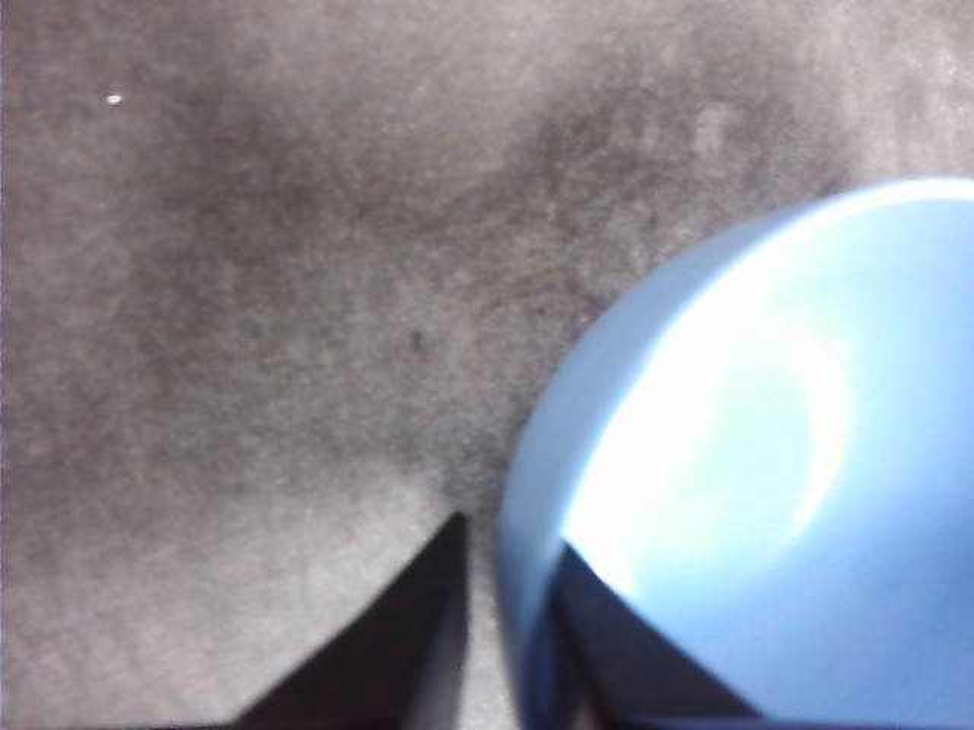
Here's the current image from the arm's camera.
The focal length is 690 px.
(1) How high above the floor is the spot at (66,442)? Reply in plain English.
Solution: Measured up from the floor, the spot at (66,442) is at 0.0 inches.
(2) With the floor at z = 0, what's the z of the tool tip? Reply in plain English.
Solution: To bring its tips level with the floor, the hand must descend 1.0 inches.
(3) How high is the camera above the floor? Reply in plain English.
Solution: The lens's height over the floor is 5.0 inches.
